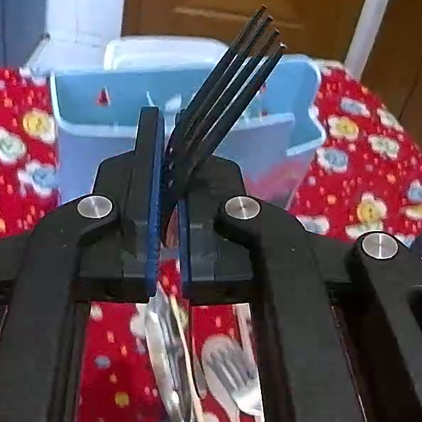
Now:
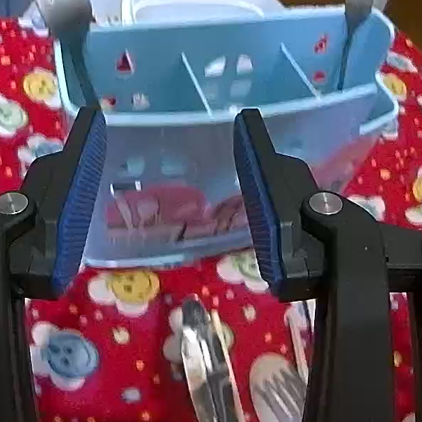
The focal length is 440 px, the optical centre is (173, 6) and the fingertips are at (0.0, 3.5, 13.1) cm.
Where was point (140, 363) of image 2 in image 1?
[111, 336]
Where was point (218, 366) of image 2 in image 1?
[174, 341]
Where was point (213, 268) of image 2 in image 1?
[173, 264]
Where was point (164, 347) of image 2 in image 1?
[131, 324]
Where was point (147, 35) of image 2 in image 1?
[122, 77]
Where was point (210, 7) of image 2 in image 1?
[181, 58]
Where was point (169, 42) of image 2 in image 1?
[140, 82]
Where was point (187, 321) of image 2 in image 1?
[150, 304]
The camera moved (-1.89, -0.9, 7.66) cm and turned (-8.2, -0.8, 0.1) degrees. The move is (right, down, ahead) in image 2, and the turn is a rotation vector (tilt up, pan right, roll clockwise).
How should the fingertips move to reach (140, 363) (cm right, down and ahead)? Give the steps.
Match in image 1: (111, 336)
Lens distortion: too large to triangulate
Depth ≈ 17.2 cm
Right of the camera ≈ -1.7 cm
Down from the camera ≈ 18.6 cm
From the fingertips = (right, down, depth) − fingertips = (-1.7, 18.6, 17.2) − (0.0, 3.5, 13.1) = (-1.7, 15.1, 4.1) cm
Would the fingertips close on that exact spot? no
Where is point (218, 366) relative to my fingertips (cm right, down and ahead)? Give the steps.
Match in image 1: (174, 341)
Lens distortion: too large to triangulate
Depth ≈ 17.4 cm
Right of the camera ≈ 2.4 cm
Down from the camera ≈ 19.1 cm
From the fingertips = (right, down, depth) − fingertips = (2.4, 19.1, 17.4) − (0.0, 3.5, 13.1) = (2.4, 15.6, 4.3) cm
Would the fingertips close on that exact spot? no
